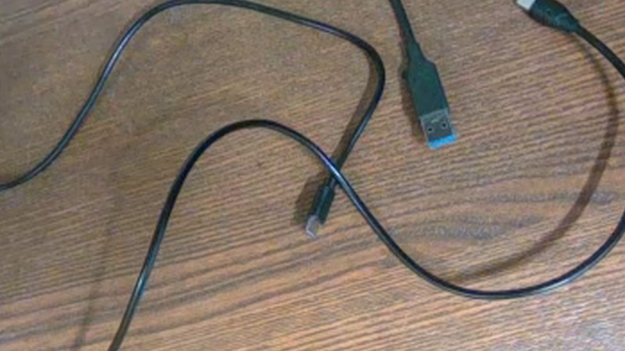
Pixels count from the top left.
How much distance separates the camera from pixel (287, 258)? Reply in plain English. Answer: Maybe 10.3 inches.
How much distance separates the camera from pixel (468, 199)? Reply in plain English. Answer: Maybe 10.3 inches.
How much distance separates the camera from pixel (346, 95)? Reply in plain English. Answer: Maybe 10.9 inches.
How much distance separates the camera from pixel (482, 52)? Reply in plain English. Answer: Maybe 10.8 inches.
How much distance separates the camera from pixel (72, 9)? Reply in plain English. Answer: Maybe 11.8 inches.
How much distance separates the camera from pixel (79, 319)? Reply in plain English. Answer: Maybe 10.3 inches.
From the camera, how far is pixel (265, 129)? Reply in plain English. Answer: It's roughly 10.9 inches from the lens.
